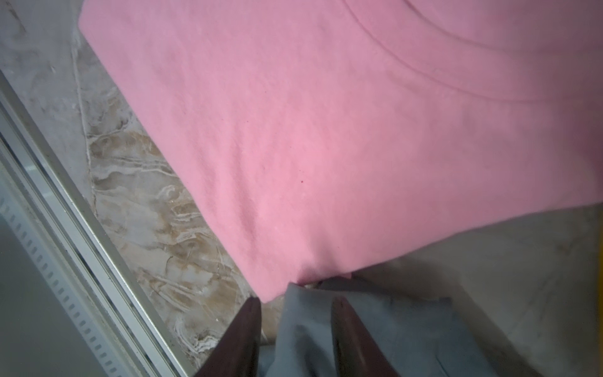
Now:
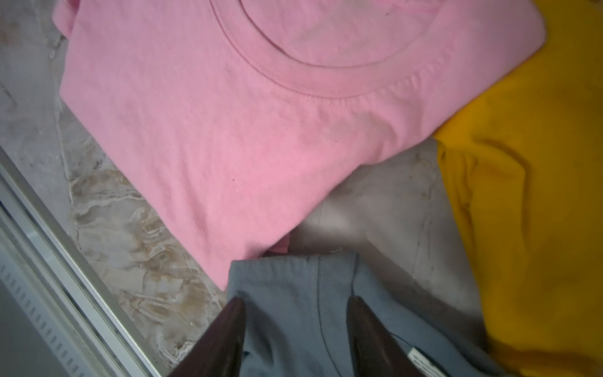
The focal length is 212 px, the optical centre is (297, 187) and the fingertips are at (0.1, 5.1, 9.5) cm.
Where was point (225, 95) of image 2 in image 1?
[312, 65]
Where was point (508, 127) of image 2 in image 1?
out of view
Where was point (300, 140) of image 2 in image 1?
[421, 152]
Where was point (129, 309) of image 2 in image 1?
[148, 289]
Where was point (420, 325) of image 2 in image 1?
out of view
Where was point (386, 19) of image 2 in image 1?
out of view
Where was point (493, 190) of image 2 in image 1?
out of view
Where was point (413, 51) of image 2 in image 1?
out of view
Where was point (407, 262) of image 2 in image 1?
[507, 320]
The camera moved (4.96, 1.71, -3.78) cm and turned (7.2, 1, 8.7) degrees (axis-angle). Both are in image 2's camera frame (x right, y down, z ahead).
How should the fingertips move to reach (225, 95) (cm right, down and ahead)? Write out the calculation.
Same point in image 1: (312, 65)
Lens distortion: small
With the camera's turn undone = (312, 65) rotated by (-7.2, -1, -8.7) degrees = (292, 98)
Parallax in x = 292 − 225 = 67 px
Pixels from centre = 292 − 297 = -5 px
Depth = (focal length × move right − pixels from centre × move ahead) / parallax = (212 × 4.96 − (-5) × (-3.78)) / 67 = (1051.52 − 18.9) / 67 = 1032.62 / 67 = 15.4 cm
Right of the camera ≈ -5.2 cm
Down from the camera ≈ -6.2 cm
Offset = (right, down, depth) − fingertips = (-5.2, -6.2, 15.4) − (0.1, 5.1, 9.5) = (-5.3, -11.3, 5.9) cm
Between the fingers? no
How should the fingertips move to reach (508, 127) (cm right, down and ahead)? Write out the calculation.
Same point in image 1: out of view, so can't triangulate
Depth by eye ≈ 10.8 cm
Right of the camera ≈ 10.8 cm
Down from the camera ≈ -2.9 cm
Offset = (right, down, depth) − fingertips = (10.8, -2.9, 10.8) − (0.1, 5.1, 9.5) = (10.7, -8.0, 1.3) cm
Between the fingers? no
